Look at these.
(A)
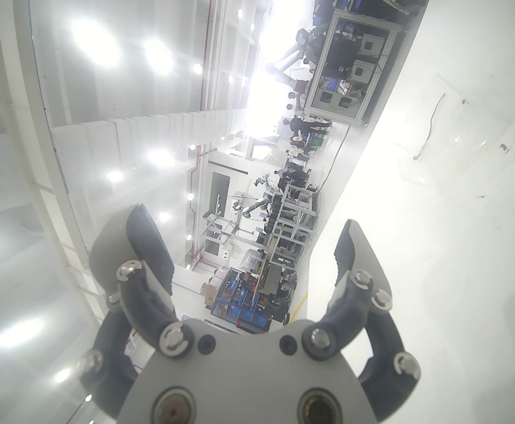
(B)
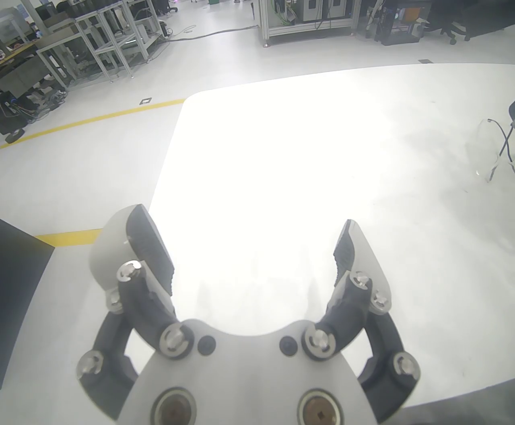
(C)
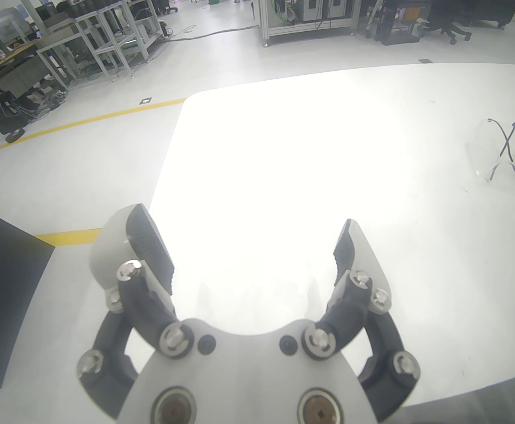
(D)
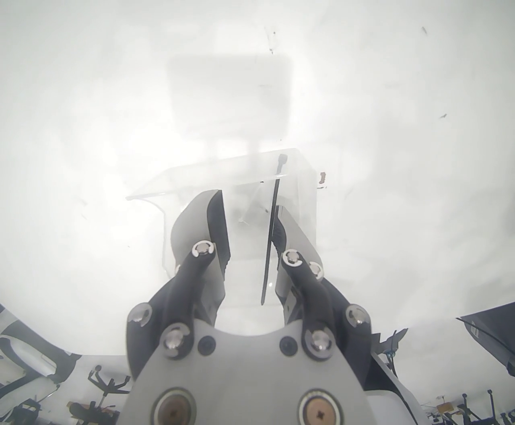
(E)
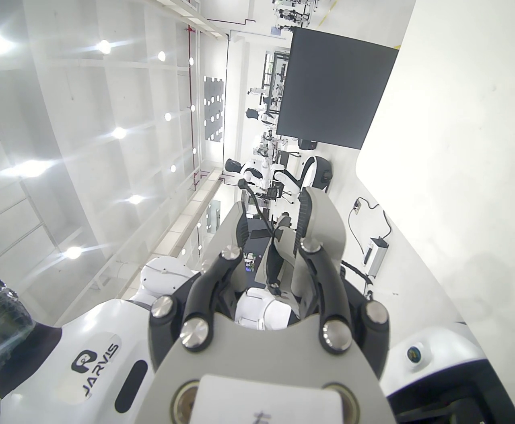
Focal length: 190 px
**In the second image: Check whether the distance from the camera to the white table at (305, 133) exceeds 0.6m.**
No.

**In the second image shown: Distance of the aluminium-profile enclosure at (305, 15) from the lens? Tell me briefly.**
It's about 2.22m away.

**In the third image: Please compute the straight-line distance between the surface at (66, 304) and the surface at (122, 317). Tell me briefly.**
I get 1.42m.

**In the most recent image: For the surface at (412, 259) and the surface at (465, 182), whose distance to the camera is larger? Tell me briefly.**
The more distant is the surface at (412, 259).

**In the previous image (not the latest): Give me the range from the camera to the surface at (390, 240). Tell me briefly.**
The surface at (390, 240) sits about 0.15m away.

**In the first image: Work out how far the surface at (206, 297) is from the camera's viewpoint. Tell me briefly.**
Approximately 5.52m.

